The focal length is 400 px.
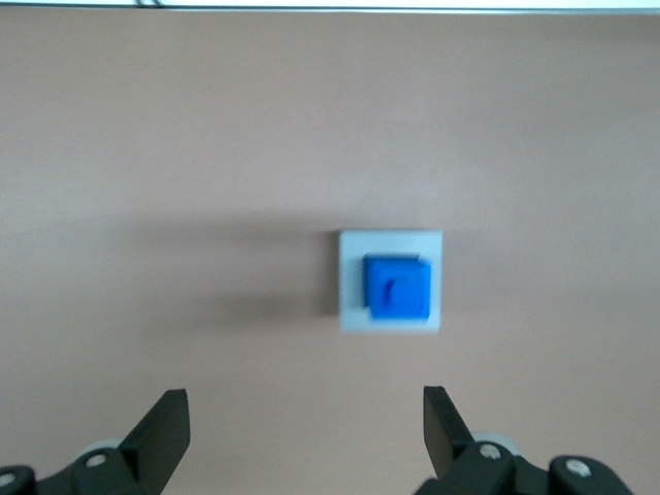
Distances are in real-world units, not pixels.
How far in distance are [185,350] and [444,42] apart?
17.40 inches

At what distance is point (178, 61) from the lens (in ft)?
1.386

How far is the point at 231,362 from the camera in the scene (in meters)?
0.446

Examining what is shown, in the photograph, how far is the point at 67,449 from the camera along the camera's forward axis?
1.468ft

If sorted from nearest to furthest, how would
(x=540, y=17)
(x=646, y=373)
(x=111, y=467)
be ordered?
(x=111, y=467), (x=540, y=17), (x=646, y=373)

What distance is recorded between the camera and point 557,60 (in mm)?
427

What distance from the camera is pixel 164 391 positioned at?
44.6 centimetres

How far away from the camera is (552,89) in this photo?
429 mm

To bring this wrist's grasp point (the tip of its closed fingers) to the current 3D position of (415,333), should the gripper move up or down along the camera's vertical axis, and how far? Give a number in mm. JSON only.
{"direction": "down", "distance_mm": 43}

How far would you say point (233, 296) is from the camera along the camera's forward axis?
17.40 inches

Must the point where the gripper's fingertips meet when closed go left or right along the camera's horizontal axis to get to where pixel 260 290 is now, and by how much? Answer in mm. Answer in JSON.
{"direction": "left", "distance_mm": 73}

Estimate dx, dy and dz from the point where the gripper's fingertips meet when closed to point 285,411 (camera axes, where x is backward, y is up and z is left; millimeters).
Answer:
(-294, -133, 46)

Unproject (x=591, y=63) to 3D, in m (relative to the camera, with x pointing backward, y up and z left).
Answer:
(-0.428, 0.201, -0.279)

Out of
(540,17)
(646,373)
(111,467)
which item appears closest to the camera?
(111,467)

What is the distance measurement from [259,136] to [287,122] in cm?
3.4

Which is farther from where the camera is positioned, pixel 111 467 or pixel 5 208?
pixel 5 208

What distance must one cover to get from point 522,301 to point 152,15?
0.510 meters

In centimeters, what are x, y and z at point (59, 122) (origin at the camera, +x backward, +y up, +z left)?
(-42.5, 13.6, 29.8)

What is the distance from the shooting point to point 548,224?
1.443ft

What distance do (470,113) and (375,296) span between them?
0.233m

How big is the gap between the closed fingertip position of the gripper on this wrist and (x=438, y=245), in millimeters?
242

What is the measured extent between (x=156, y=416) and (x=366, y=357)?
0.348m

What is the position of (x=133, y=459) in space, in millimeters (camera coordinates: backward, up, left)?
(-105, -57, 54)

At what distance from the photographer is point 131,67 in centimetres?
42.2

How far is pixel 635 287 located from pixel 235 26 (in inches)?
20.79

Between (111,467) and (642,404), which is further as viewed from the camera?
(642,404)

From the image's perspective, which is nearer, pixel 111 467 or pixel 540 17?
pixel 111 467
